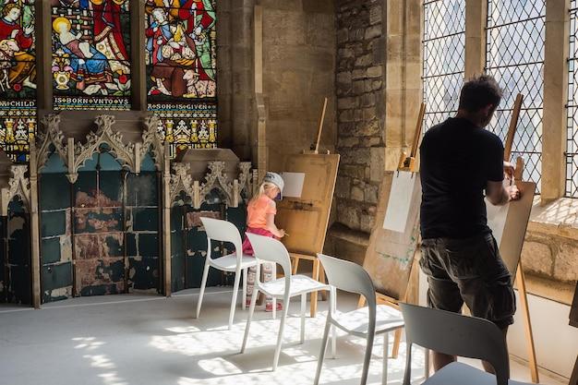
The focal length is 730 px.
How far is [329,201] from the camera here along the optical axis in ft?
18.6

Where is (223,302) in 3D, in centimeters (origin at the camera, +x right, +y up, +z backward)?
(-56, -95, -628)

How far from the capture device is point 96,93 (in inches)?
273

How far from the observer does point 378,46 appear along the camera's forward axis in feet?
21.3

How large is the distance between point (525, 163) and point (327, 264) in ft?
6.78

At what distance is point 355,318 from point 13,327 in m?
2.89

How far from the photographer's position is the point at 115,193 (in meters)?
6.47

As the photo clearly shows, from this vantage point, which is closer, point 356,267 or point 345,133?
point 356,267

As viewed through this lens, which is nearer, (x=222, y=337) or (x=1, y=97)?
(x=222, y=337)

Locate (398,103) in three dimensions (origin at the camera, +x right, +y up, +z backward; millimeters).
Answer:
(957, 776, -6359)

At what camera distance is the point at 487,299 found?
329cm

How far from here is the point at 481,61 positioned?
5.30 metres

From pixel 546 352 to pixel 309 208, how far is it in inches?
85.5

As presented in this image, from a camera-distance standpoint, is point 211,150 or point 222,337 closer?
point 222,337

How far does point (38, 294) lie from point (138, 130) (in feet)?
5.42

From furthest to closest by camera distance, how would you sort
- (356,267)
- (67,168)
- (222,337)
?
(67,168) → (222,337) → (356,267)

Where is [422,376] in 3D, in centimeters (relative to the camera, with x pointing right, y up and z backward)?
(79, -109, -433)

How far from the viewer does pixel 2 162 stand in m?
5.88

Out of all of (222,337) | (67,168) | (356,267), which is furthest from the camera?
(67,168)

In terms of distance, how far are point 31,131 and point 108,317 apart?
6.65 ft

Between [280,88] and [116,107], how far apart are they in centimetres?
159

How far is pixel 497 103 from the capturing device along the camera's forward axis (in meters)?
3.29

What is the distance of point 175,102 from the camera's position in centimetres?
716
